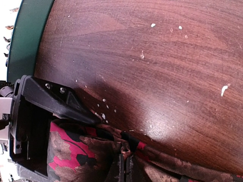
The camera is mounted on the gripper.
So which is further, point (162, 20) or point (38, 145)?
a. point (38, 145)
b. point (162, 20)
a
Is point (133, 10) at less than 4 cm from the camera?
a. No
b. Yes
a
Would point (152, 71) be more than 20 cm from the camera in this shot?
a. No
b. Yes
a
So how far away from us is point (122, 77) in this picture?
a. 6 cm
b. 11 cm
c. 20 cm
b
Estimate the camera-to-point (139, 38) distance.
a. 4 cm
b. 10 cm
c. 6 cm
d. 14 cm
b
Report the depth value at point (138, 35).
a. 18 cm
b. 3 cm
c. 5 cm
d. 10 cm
d
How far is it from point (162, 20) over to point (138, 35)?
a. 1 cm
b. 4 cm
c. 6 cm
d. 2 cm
d
